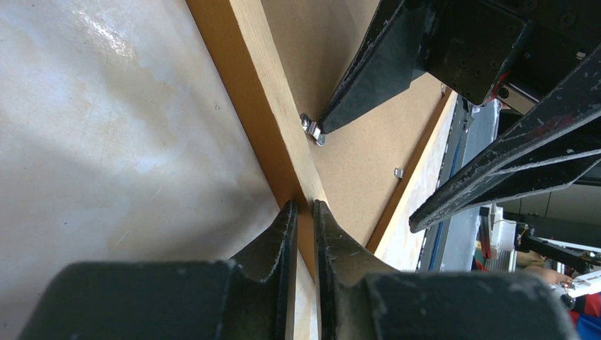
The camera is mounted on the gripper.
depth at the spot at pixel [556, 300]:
3.1cm.
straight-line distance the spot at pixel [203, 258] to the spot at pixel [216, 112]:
5.9cm.
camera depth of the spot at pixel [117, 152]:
9.2cm.
